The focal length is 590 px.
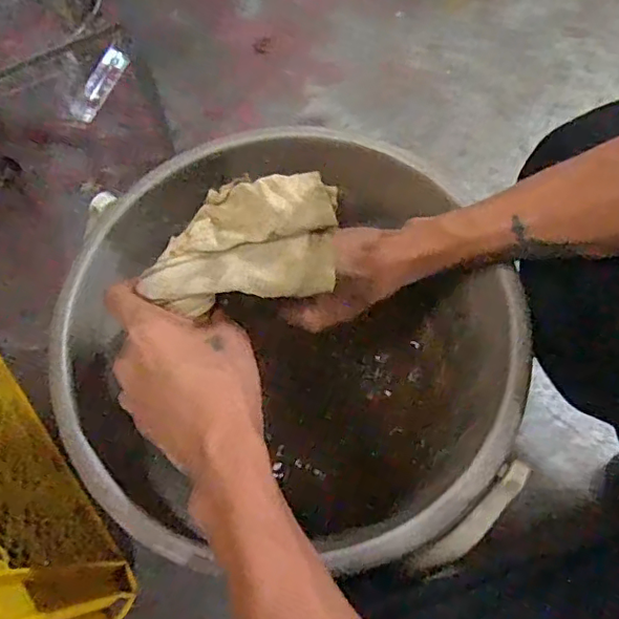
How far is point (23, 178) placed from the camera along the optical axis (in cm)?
80.6

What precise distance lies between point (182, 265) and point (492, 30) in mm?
714

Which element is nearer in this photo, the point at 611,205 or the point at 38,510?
the point at 611,205

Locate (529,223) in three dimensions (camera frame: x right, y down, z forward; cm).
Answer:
(12.8, -5.0, 34.3)

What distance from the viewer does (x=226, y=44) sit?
0.88 meters

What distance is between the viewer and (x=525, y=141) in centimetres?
79.1

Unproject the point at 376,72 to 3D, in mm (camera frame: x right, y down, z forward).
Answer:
(96, -340, 848)

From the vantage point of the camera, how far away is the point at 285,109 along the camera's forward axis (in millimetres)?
838

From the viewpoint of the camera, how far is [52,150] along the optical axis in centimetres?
81.6

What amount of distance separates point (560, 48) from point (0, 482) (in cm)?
87.2

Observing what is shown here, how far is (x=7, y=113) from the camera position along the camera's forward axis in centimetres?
78.6

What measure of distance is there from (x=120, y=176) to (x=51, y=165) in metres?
0.10

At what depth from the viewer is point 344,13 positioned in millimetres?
874

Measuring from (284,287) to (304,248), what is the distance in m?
0.03

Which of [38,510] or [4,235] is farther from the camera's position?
[4,235]

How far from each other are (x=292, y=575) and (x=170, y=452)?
10.4 centimetres

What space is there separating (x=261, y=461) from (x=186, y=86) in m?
0.70

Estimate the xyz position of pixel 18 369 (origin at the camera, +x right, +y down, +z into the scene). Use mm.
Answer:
(-345, 71, 699)

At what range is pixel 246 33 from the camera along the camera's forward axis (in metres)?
0.88

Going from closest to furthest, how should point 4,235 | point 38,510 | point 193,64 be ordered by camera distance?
point 38,510, point 4,235, point 193,64

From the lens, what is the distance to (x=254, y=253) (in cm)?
33.8

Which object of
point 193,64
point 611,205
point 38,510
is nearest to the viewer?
point 611,205

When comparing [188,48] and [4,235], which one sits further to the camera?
[188,48]
